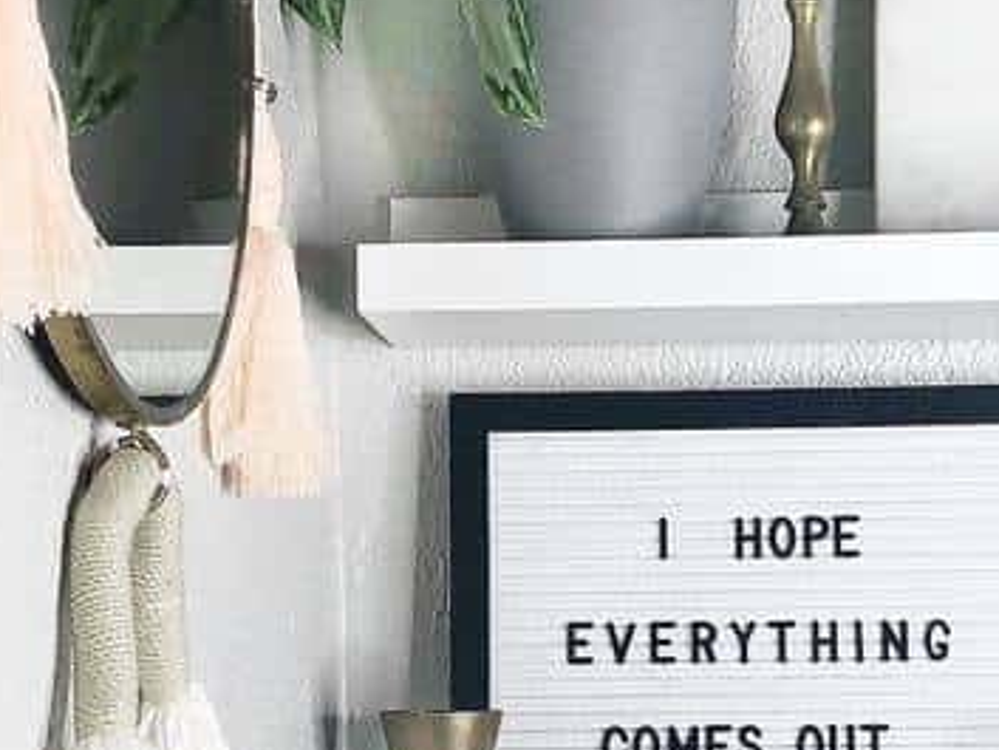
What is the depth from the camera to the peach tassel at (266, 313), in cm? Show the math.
Edge pixels: (256, 91), (301, 494)
Real size across the line of sight: about 18.2 cm
Size in the image = sqrt((301 - 256)^2 + (494 - 91)^2) = 406 px
Focal length: about 2570 px
Distance from the camera = focal length * real size / size in the image = 2570 * 18.2 / 406 = 115.2 cm
